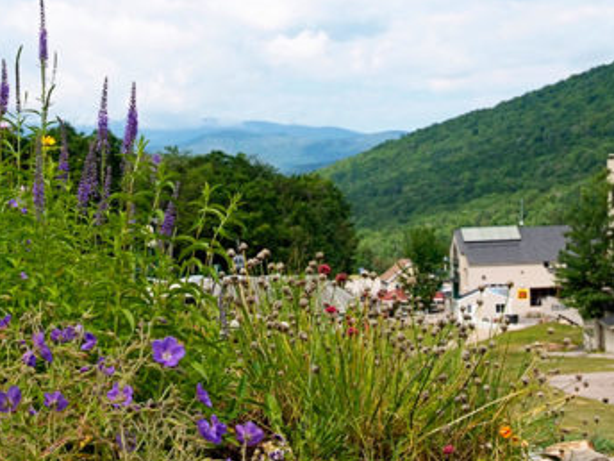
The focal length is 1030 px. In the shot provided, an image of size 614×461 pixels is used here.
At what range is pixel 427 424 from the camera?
4.72 m

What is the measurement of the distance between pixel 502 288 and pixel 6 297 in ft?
10.2

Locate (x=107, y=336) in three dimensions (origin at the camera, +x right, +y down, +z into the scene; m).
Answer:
(-0.70, 0.37, 3.60)

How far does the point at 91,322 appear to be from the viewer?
367 centimetres

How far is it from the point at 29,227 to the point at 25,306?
0.41m

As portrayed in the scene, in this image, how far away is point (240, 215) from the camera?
14.0 ft

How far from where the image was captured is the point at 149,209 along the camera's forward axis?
428 centimetres

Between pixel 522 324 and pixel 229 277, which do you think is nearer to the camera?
pixel 229 277

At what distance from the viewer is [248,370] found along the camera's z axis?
4465 millimetres

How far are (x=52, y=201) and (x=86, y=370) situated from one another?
6.07ft

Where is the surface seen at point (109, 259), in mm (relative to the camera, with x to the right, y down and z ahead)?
(-735, 110, 3814)

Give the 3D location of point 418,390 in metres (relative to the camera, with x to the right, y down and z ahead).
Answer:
(0.51, 0.73, 4.75)

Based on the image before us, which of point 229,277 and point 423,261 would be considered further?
point 423,261

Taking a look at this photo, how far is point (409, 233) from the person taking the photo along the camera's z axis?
248 feet

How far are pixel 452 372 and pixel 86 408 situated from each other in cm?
314

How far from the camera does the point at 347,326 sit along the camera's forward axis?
5336 mm

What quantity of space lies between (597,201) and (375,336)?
41423mm

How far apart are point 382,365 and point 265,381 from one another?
66 cm

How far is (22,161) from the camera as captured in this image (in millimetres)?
4975

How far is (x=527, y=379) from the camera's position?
5609 mm

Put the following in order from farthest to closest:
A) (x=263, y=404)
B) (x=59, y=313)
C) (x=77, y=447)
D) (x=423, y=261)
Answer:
(x=423, y=261)
(x=263, y=404)
(x=59, y=313)
(x=77, y=447)

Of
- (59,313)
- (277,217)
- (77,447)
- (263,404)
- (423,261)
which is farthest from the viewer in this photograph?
(423,261)

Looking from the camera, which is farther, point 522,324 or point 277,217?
point 522,324
